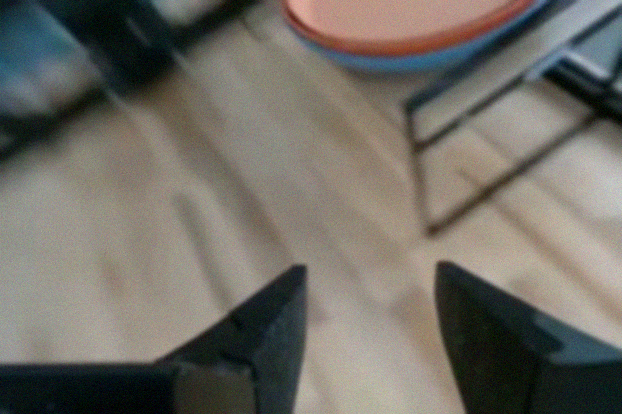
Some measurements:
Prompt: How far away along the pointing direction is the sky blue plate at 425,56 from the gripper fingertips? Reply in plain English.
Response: Looking down the gripper's axis, the fingertips are behind the sky blue plate at 425,56 by 145 mm.

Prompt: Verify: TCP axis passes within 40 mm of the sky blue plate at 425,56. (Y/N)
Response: N

